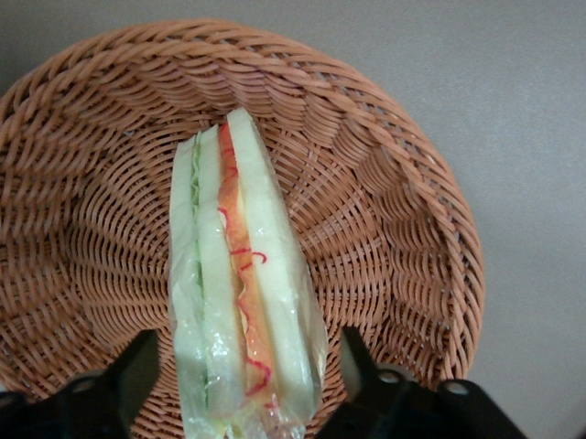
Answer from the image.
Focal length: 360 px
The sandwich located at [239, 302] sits 13.0 cm from the camera.
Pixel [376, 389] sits 10.5 cm from the camera.
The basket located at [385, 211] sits 20.3 cm from the camera.
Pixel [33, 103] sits 16.6 cm from the camera.
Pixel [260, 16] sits 19.8 cm from the camera.
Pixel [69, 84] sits 16.5 cm from the camera.
